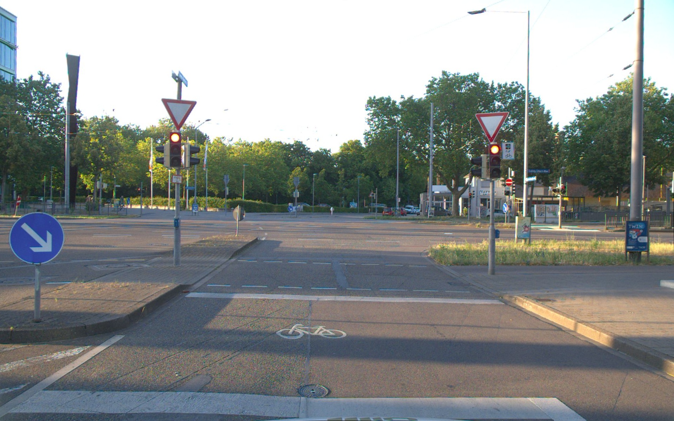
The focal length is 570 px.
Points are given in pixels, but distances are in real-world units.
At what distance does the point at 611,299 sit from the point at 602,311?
1445 millimetres

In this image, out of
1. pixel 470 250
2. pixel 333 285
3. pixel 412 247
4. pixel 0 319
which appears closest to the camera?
pixel 0 319

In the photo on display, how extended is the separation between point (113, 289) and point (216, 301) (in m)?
1.75

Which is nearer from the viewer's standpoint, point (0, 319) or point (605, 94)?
point (0, 319)

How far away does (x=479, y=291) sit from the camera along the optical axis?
37.7 ft

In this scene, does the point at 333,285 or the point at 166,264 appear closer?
the point at 333,285

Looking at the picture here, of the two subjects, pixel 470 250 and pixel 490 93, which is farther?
pixel 490 93

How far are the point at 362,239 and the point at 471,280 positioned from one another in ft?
41.1

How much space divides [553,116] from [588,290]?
2097 inches

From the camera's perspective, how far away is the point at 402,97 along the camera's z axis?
68135mm

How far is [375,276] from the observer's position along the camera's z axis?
13.4 m

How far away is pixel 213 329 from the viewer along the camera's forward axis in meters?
7.19

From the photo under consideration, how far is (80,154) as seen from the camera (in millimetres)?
59467

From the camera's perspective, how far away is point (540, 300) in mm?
9442

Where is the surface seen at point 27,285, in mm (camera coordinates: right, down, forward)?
(-6117, 1440, 10999)

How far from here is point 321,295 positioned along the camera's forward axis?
10370 millimetres

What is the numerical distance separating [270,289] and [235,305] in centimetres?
177

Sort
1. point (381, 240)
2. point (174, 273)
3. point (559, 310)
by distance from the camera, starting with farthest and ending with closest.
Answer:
point (381, 240) > point (174, 273) > point (559, 310)

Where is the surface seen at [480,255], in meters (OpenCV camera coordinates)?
(4.32, 1.45, 17.76)

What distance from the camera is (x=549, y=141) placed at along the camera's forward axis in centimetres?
5920

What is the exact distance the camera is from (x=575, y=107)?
2890 inches

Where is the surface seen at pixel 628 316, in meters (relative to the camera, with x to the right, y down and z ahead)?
(4.01, 1.46, 7.94)

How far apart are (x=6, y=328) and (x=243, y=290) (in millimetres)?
4539
